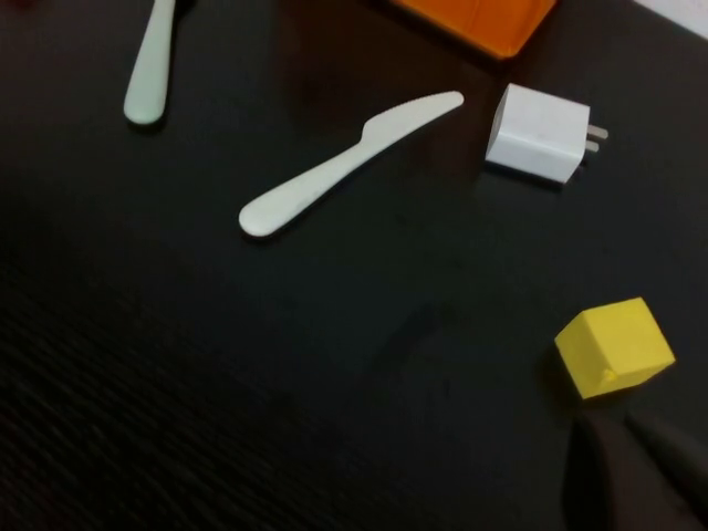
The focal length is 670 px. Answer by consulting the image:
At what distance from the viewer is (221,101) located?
0.406 meters

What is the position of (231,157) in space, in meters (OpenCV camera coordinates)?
(-0.069, -0.071, 0.387)

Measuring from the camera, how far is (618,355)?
0.320 metres

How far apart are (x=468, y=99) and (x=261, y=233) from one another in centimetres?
17.2

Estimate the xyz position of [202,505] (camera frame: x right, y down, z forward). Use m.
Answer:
(-0.065, 0.098, 0.294)

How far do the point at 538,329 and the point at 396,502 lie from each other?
0.123 m

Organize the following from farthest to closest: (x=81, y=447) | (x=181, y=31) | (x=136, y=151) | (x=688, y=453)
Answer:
1. (x=181, y=31)
2. (x=136, y=151)
3. (x=81, y=447)
4. (x=688, y=453)

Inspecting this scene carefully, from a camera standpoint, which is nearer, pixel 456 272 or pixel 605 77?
pixel 456 272

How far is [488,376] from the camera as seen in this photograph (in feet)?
1.128

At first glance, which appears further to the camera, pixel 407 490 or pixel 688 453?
pixel 407 490

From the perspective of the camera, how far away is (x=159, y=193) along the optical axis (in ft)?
1.210

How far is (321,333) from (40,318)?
0.443 ft

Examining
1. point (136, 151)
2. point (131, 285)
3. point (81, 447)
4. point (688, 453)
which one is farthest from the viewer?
point (136, 151)

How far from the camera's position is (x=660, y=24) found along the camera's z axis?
19.77 inches

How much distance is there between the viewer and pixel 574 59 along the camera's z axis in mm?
470

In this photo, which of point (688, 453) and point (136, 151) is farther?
point (136, 151)

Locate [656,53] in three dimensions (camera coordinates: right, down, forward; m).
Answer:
(0.219, -0.163, 0.486)

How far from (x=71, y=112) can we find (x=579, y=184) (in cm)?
30.3

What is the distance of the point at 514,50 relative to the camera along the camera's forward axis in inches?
17.69

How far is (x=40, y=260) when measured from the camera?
339 millimetres

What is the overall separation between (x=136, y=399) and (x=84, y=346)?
0.037 meters

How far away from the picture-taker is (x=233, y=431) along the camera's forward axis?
31.1 cm

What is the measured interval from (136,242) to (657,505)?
1.018ft
